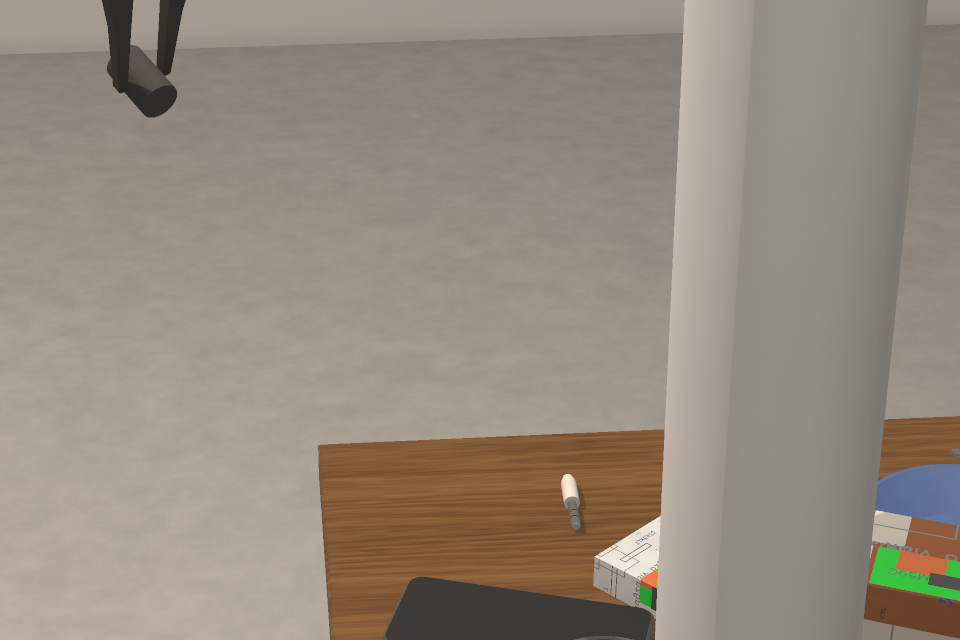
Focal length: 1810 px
| viewer distance to the cap @ (147, 85) | 0.88 m |
| sensor-to-plug @ (571, 499) distance | 1.24 m |
| depth at pixel (947, 511) | 1.24 m |
